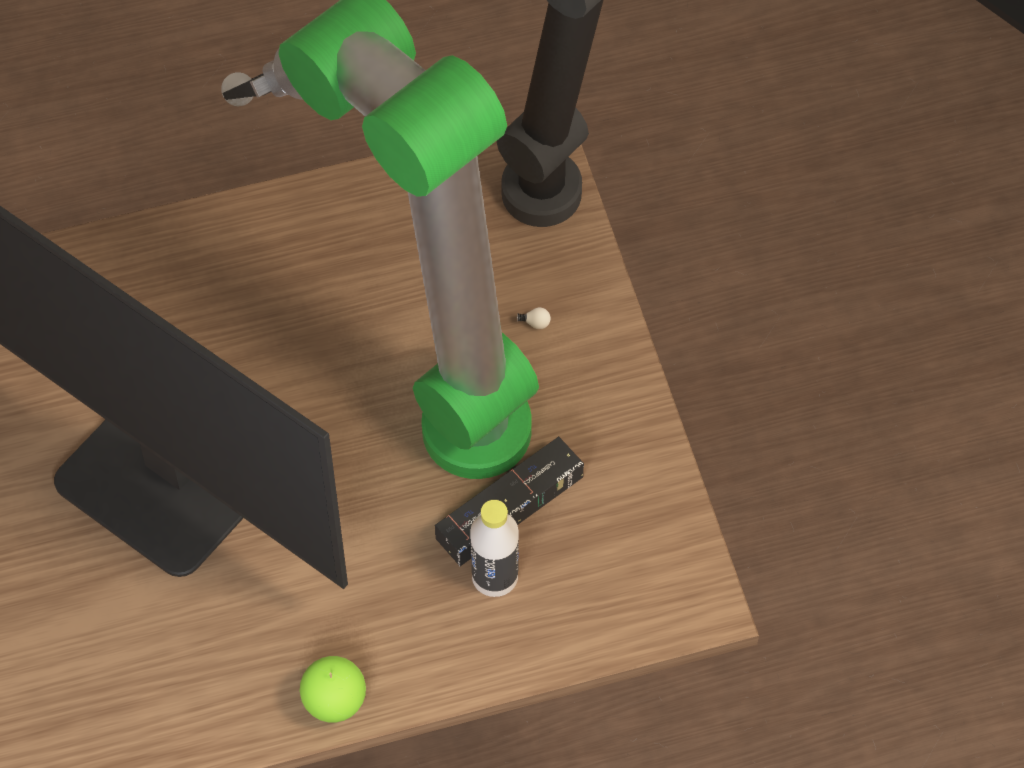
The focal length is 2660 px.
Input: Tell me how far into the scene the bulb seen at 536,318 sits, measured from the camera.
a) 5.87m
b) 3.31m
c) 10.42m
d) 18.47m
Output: b
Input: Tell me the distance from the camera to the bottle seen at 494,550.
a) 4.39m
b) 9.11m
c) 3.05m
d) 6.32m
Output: c
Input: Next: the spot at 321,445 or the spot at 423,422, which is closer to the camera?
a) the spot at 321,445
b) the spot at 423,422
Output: a
